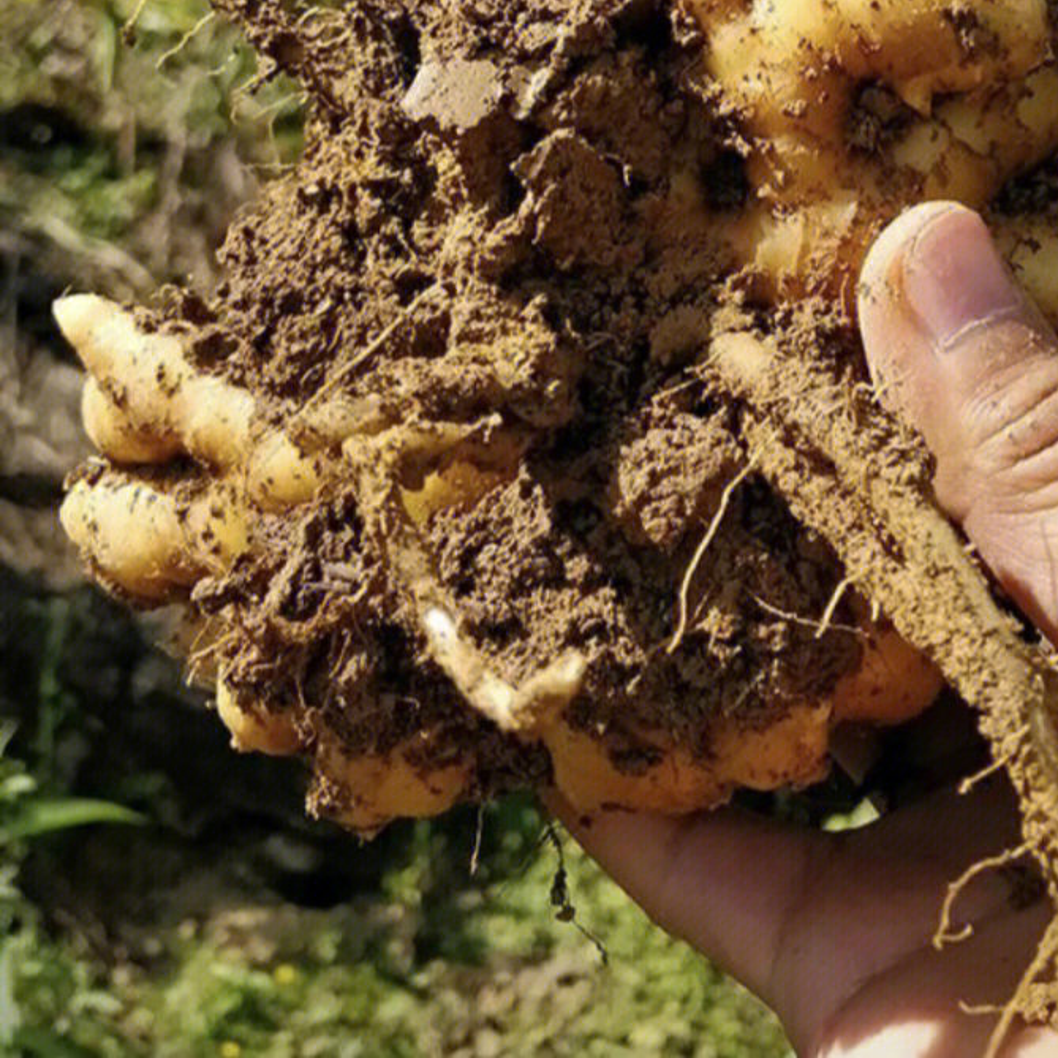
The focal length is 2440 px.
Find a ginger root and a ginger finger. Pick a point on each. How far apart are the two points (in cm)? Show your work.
Ginger root: pixel (706, 209), depth ≈ 33.8 cm
Ginger finger: pixel (176, 404), depth ≈ 35.4 cm
Offset in the image plane ≈ 8.3 cm
Depth offset = 35.4 - 33.8 = 1.6 cm
Distance = sqrt(offset in the image plane^2 + depth offset^2) = sqrt(8.3^2 + 1.6^2) = 8.5 cm
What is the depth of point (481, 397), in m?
0.320
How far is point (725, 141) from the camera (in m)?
0.336
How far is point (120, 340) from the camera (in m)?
0.364
